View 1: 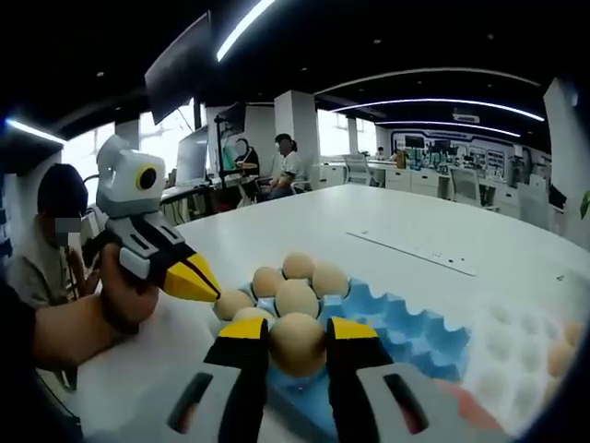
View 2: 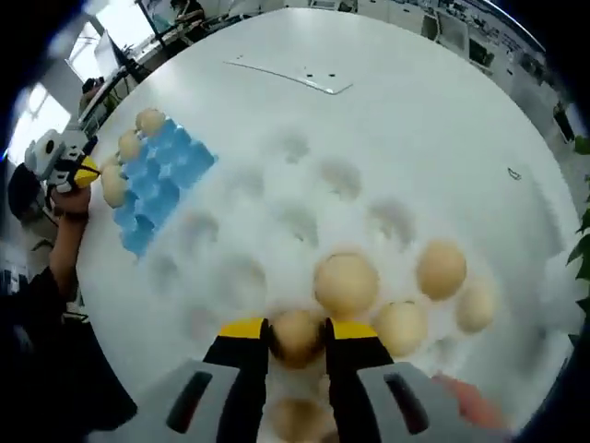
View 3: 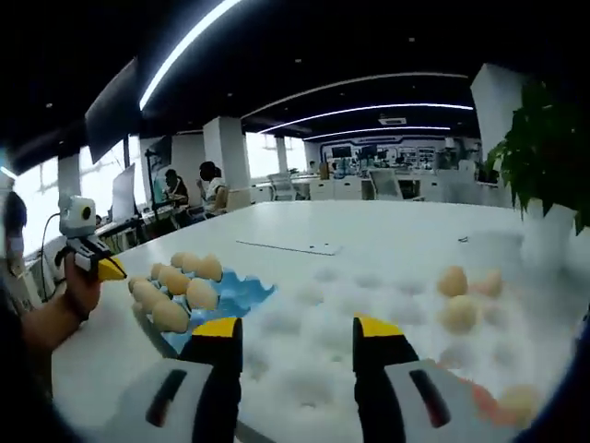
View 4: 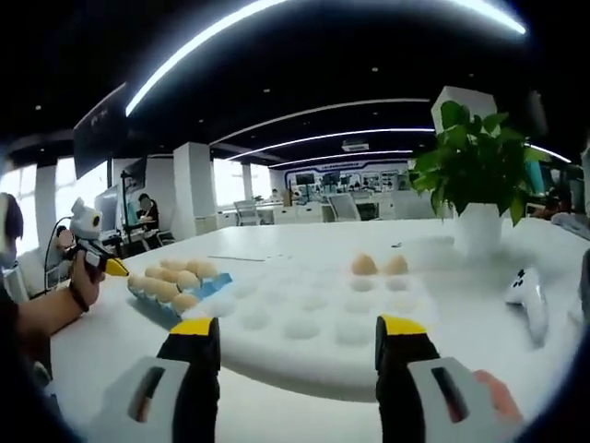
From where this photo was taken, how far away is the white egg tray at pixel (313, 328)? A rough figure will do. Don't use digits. One hundred eighty-two millimetres
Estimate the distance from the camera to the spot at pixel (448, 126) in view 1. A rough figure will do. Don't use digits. Three thousand nine hundred eighty-six millimetres
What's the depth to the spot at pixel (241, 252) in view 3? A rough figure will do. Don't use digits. Four hundred thirty-seven millimetres
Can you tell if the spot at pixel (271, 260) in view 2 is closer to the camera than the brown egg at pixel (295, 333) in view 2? No
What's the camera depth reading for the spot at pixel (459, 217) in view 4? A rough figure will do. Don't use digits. Three hundred twelve millimetres
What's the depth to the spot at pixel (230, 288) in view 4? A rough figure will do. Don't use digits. Two hundred seventy-six millimetres
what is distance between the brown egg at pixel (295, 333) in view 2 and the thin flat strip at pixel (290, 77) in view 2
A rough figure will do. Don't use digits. Three hundred eighteen millimetres
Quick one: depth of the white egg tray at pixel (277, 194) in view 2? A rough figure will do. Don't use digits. One hundred forty-four millimetres
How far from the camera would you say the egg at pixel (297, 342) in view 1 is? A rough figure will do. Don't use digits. Ninety-one millimetres
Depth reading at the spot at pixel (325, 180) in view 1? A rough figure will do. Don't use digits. Three thousand five hundred twenty-four millimetres
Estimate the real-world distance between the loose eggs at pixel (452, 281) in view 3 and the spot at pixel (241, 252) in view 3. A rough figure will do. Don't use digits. Four hundred ten millimetres
